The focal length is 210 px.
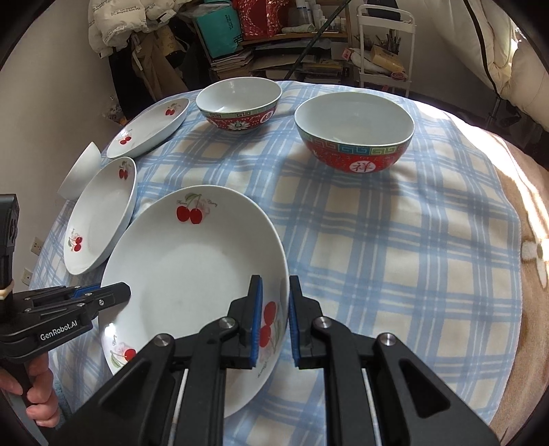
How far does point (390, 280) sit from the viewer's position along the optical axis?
0.444 feet

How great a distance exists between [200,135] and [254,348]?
281 millimetres

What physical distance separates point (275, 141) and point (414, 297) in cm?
20.4

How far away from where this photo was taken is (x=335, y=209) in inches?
6.78

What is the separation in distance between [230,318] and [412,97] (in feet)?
4.333

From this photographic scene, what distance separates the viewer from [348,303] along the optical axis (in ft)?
0.445

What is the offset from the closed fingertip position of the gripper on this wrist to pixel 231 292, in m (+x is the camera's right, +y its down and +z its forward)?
(-0.032, 0.011, 0.020)

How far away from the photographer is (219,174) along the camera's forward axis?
21.9cm

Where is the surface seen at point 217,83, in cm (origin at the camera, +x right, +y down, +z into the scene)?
(-8.3, -21.3, 25.1)

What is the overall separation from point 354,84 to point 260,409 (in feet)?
3.564

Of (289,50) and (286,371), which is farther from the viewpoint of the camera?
(289,50)

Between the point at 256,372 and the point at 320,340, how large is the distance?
56 millimetres

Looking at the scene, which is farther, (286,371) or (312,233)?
(312,233)

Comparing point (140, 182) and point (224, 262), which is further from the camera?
point (140, 182)

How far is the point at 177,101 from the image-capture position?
348mm

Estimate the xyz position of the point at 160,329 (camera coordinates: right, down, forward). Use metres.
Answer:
(-0.097, 0.087, 0.148)

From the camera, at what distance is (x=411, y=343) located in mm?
110

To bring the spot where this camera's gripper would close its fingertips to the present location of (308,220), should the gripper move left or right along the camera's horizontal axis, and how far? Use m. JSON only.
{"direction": "right", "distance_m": 0.028}

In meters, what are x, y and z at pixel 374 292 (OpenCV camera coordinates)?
(0.072, 0.046, 0.135)

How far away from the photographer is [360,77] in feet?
1.860

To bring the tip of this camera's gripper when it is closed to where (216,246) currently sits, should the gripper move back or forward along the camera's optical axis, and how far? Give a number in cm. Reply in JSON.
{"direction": "forward", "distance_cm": 4.0}

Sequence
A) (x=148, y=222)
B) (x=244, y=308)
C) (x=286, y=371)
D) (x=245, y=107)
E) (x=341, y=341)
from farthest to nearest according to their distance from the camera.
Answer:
(x=245, y=107) → (x=148, y=222) → (x=286, y=371) → (x=244, y=308) → (x=341, y=341)

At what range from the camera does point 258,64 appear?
793mm

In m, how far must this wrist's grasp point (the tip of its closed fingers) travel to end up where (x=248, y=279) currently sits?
0.027

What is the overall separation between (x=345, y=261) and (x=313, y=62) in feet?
3.145

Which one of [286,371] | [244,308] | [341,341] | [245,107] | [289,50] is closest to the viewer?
[341,341]

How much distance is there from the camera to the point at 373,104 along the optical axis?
0.178 meters
